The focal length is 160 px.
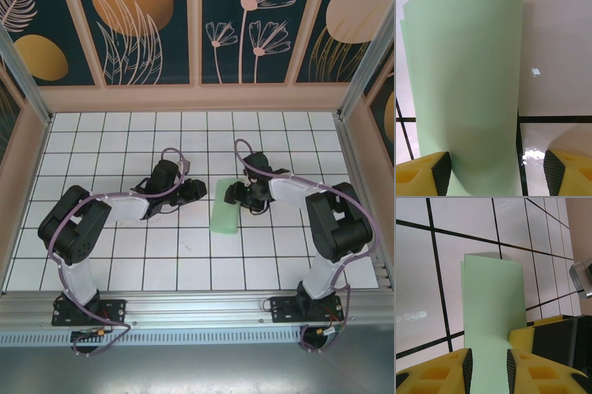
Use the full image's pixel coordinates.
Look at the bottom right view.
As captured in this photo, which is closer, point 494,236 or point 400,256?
point 400,256

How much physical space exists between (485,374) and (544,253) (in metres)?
0.27

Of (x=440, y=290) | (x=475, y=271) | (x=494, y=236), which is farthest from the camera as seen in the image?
(x=494, y=236)

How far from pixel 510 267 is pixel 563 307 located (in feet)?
0.77

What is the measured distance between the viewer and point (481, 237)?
0.19 m

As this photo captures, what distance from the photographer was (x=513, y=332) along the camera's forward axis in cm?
17.8

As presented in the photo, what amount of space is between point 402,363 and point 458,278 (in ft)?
0.29

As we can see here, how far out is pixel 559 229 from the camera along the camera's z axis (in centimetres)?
43.9

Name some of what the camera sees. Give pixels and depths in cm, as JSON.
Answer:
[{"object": "sheet", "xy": [492, 304], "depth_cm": 19.6}]

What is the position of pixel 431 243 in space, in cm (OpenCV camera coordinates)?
(-5.6, -4.7, 14.2)

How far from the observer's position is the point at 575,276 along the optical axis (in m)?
0.18

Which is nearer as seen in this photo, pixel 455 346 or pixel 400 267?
pixel 400 267

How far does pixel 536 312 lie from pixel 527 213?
0.18 m

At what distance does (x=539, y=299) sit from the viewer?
30.1 centimetres

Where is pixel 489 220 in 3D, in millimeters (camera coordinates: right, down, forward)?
(-6, -98, 209)

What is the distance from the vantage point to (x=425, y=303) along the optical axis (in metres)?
0.13

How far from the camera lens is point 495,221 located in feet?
0.72

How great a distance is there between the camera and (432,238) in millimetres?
144
